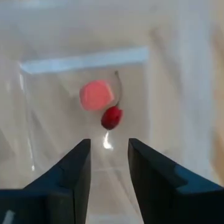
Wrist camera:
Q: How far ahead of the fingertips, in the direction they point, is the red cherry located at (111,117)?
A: 7.6 centimeters from the fingertips.
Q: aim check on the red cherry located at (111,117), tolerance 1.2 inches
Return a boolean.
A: true
